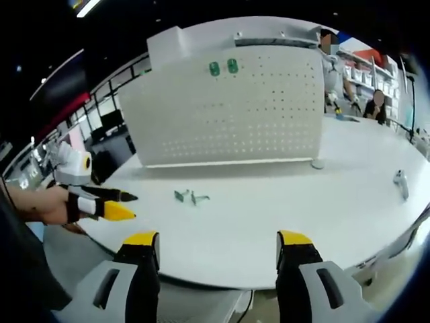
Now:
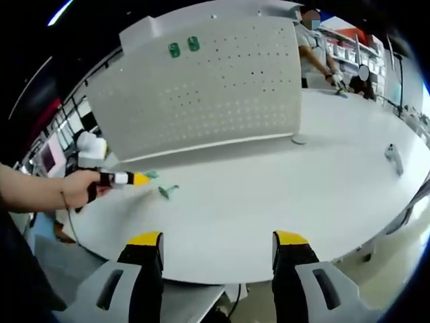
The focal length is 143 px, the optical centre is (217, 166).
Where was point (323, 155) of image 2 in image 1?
[337, 180]
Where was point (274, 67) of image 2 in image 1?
[301, 95]
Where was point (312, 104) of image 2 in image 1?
[329, 130]
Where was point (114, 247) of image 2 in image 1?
hidden
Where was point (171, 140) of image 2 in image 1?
[198, 153]
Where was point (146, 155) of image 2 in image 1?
[170, 164]
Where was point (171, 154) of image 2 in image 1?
[196, 166]
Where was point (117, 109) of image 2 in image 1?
[148, 115]
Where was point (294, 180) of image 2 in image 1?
[311, 201]
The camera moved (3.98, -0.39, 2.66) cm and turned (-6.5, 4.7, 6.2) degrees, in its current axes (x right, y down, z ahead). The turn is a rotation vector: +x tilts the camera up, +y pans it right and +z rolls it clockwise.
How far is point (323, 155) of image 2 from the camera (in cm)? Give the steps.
Same point in image 1: (337, 180)
Lens distortion: too large to triangulate
Depth by eye ≈ 30.9 cm
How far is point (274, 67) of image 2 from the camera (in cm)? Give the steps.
Same point in image 1: (301, 95)
Lens distortion: too large to triangulate
Depth by eye ≈ 28.4 cm
